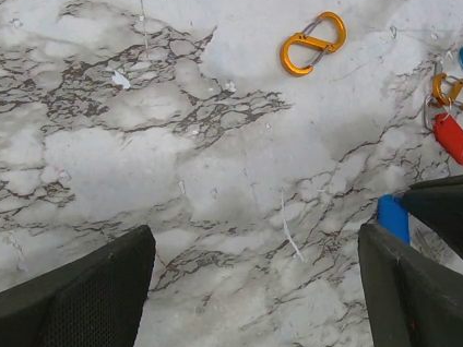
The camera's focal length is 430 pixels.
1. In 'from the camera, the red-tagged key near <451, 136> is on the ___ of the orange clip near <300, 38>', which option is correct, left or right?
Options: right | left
right
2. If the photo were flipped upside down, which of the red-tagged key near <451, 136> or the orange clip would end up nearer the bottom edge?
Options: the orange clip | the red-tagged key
the orange clip
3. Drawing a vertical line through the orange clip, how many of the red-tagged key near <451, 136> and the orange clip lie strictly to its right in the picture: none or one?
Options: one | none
one
